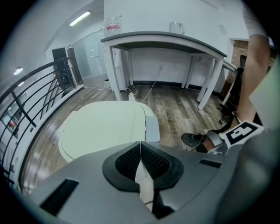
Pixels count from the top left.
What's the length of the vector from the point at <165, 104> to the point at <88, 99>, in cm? about 128.5 cm
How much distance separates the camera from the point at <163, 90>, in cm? about 114.5 cm
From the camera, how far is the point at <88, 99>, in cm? about 102.3 cm
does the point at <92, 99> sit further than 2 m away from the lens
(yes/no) no
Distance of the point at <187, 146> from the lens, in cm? about 42.0 cm
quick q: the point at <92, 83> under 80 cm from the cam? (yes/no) no
